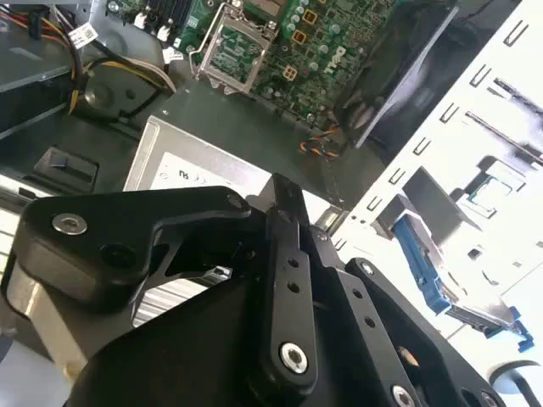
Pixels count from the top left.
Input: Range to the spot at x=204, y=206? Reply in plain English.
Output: Looking through the camera, the spot at x=204, y=206 is about 10 centimeters away.
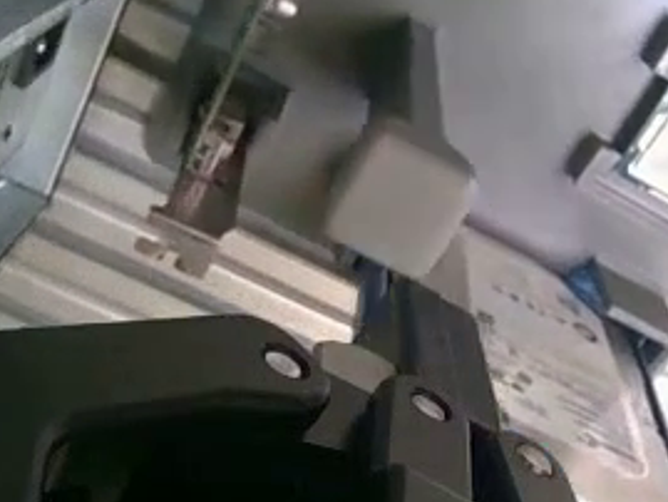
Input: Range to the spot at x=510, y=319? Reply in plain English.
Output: Looking through the camera, the spot at x=510, y=319 is about 32 centimeters away.
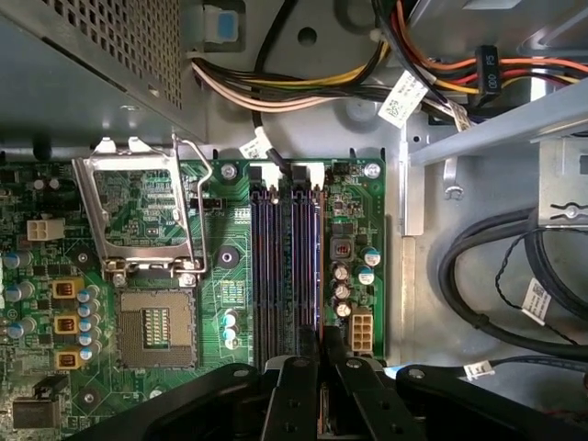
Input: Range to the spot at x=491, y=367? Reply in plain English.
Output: Looking through the camera, the spot at x=491, y=367 is about 18 centimeters away.
